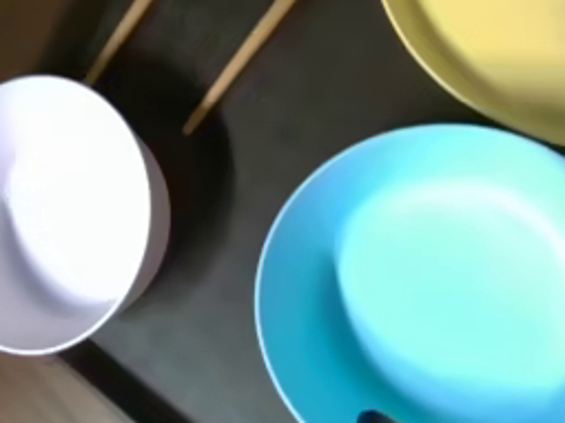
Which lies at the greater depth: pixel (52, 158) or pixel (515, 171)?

pixel (52, 158)

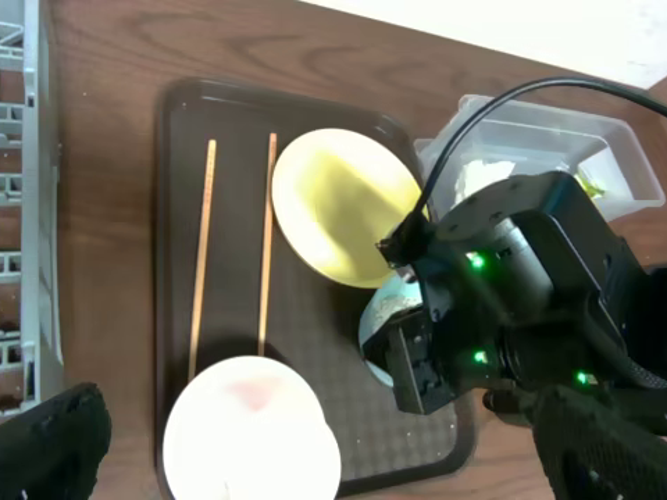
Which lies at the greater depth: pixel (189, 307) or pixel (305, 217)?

pixel (305, 217)

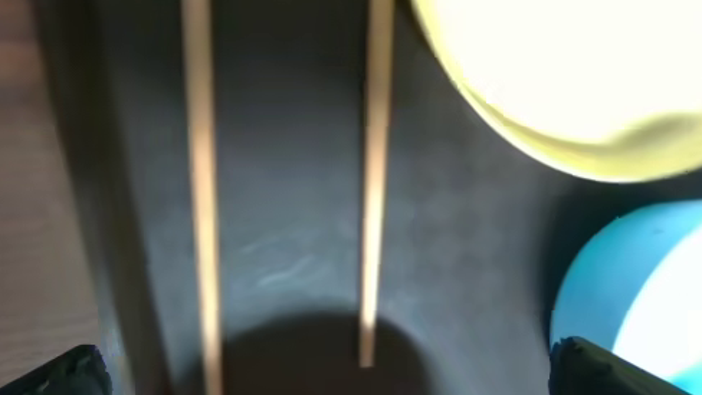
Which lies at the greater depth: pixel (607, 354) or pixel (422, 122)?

pixel (422, 122)

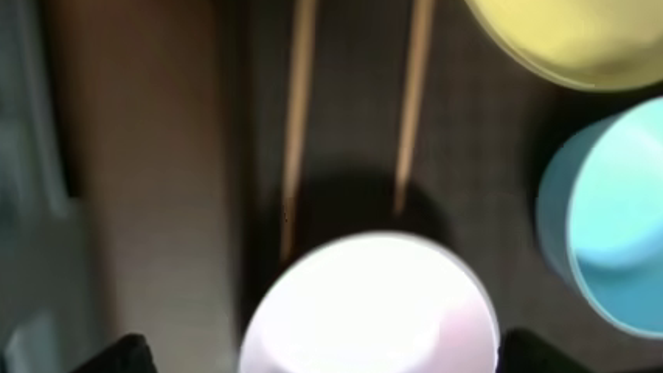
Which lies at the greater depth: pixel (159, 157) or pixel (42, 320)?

pixel (159, 157)

